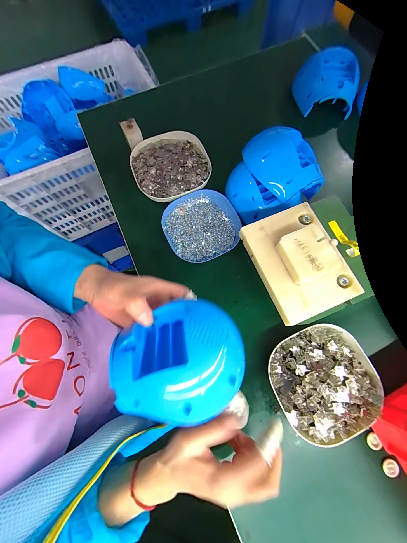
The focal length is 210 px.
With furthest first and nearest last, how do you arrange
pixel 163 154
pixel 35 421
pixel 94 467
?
pixel 163 154
pixel 94 467
pixel 35 421

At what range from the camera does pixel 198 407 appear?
20.6cm

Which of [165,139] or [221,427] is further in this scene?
[165,139]

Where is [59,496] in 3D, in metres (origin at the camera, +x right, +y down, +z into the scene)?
(-0.132, 0.206, 0.188)

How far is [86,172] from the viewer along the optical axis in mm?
565

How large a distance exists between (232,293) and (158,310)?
16.2cm

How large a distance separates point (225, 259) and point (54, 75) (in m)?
0.739

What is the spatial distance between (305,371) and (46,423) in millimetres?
306

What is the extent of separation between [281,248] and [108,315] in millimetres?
249

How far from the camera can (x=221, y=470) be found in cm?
21.4

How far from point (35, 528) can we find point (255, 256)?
332mm

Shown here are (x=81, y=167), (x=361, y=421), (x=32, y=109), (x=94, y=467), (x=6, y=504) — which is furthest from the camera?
(x=32, y=109)

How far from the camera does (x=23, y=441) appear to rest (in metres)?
0.180

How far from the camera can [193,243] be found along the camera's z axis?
365 millimetres

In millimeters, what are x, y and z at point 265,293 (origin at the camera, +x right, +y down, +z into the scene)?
(105, 37, 350)

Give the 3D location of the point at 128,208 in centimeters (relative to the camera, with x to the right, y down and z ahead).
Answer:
(-13.8, -11.6, 37.9)

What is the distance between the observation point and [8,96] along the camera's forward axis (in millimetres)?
584

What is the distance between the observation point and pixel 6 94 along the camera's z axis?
1.898ft

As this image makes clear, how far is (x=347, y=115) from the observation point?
1.437 feet

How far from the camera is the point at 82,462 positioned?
0.215 m

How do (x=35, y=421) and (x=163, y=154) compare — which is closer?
(x=35, y=421)

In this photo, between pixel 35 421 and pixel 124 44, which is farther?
pixel 124 44

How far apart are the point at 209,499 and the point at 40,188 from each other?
0.701 m
